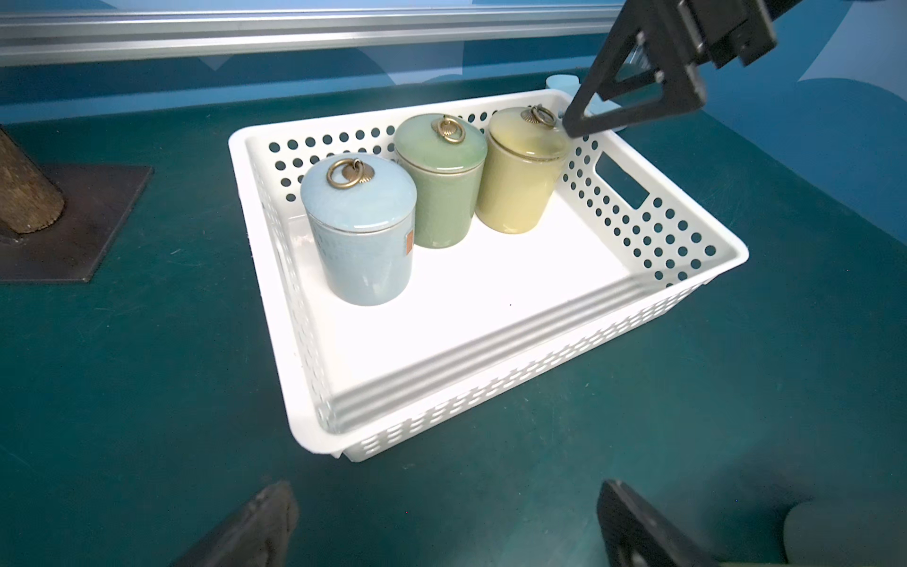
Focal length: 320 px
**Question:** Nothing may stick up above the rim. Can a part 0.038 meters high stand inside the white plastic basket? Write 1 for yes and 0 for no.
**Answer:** 1

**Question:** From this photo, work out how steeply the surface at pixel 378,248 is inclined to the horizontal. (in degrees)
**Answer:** ~89 degrees

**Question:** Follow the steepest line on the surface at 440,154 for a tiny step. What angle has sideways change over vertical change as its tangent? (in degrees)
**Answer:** ~71 degrees

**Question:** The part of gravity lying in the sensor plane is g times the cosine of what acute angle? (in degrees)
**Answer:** ~52 degrees

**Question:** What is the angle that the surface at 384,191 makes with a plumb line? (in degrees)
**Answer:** ~76 degrees

